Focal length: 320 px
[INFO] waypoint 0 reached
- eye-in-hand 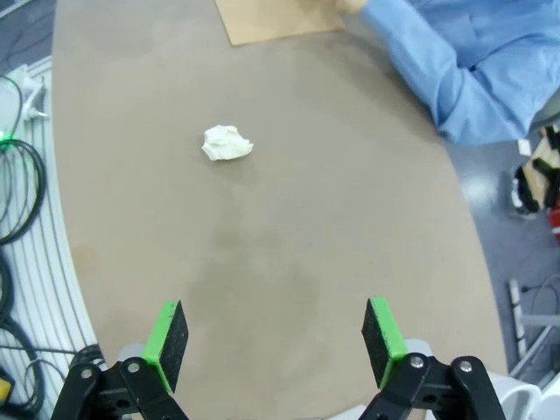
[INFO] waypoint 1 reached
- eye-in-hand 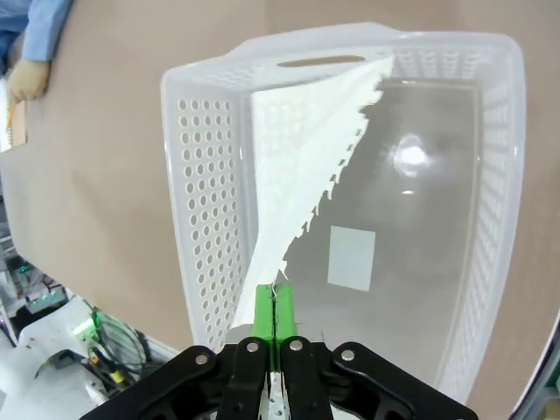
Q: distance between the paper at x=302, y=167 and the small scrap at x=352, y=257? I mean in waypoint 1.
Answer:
It's about 80 mm.
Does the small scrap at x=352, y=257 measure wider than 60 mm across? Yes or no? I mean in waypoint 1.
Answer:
No
